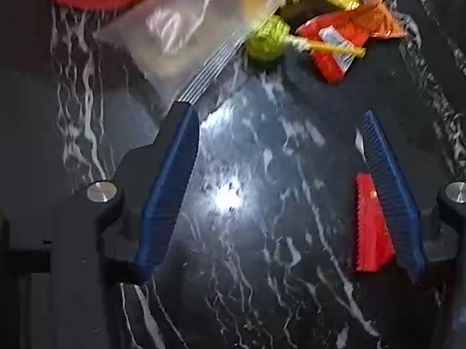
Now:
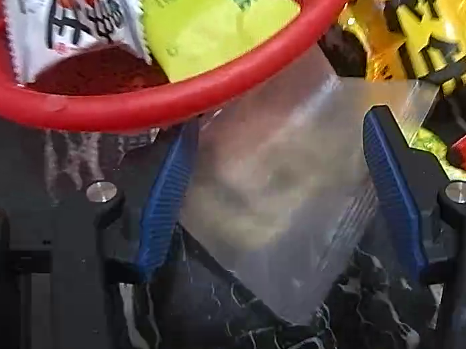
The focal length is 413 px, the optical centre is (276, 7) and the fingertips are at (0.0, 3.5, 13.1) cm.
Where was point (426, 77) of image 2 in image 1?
out of view
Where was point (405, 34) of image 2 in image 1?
out of view
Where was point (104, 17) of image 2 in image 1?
out of view
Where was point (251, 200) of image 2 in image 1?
[163, 44]
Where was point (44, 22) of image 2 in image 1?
out of view
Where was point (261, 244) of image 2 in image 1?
[171, 77]
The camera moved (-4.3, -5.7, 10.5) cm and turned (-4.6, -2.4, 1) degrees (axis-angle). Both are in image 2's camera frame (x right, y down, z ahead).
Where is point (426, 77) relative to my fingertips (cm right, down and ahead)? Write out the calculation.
Match in image 1: out of view, so can't triangulate
Depth: about 14.4 cm
Right of the camera: about 5.5 cm
Down from the camera: about 2.6 cm
Offset = (right, down, depth) - fingertips = (5.5, 2.6, 14.4) - (0.0, 3.5, 13.1) = (5.5, -0.9, 1.3) cm
Between the fingers? no
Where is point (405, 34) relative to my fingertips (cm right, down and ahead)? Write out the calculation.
Match in image 1: out of view, so can't triangulate
Depth: about 15.0 cm
Right of the camera: about 4.9 cm
Down from the camera: about 1.0 cm
Offset = (right, down, depth) - fingertips = (4.9, 1.0, 15.0) - (0.0, 3.5, 13.1) = (4.9, -2.5, 1.9) cm
Between the fingers? no
